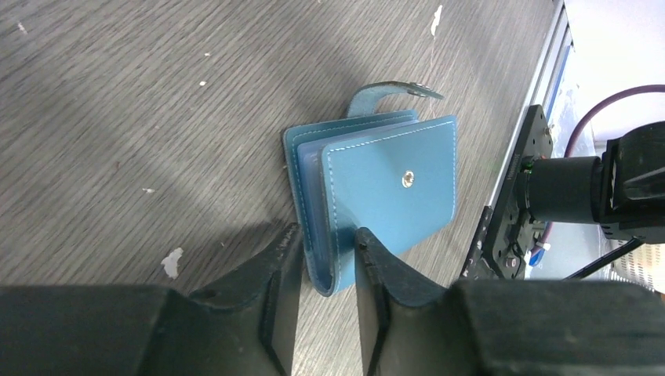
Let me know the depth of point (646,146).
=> 25.7cm
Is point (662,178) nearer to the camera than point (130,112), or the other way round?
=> Point (130,112)
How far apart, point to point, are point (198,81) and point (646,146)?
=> 31.9cm
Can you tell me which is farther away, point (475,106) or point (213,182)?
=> Point (475,106)
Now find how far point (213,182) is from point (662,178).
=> 29.9cm
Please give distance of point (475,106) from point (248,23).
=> 21.2cm
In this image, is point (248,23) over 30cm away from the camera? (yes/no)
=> No
